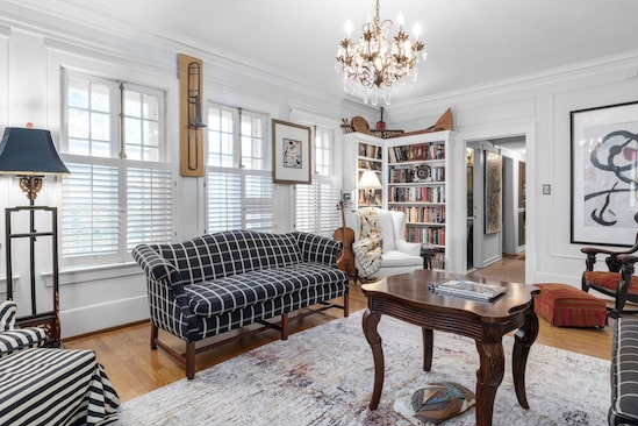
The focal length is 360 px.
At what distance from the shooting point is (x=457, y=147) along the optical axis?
517cm

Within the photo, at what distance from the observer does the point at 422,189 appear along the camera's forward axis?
5517 mm

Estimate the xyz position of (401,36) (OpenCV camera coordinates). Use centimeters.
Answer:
(54, -115, 226)

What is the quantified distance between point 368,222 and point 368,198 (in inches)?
37.1

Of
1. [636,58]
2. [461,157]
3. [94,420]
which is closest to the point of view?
[94,420]

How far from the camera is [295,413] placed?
1946 millimetres

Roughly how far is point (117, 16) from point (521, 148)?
7.89m

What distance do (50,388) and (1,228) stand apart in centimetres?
175

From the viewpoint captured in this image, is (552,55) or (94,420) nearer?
(94,420)

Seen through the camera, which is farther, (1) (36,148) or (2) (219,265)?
(2) (219,265)

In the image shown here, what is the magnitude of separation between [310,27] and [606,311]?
12.1 ft

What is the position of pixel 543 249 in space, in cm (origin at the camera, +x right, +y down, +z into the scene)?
(283, 46, 438)

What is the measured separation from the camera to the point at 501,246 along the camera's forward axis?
717cm

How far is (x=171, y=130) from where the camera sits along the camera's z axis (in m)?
3.56

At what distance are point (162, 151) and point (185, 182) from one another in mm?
360

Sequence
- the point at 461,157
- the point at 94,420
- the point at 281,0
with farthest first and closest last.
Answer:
the point at 461,157
the point at 281,0
the point at 94,420

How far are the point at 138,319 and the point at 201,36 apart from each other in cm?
278

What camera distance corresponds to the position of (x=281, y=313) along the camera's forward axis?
2918 millimetres

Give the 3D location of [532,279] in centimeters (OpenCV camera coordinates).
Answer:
(272, 85, 443)

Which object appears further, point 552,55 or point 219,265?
point 552,55

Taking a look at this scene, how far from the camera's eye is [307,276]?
10.2ft

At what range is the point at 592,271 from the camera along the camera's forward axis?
11.5ft

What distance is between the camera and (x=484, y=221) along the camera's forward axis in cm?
601
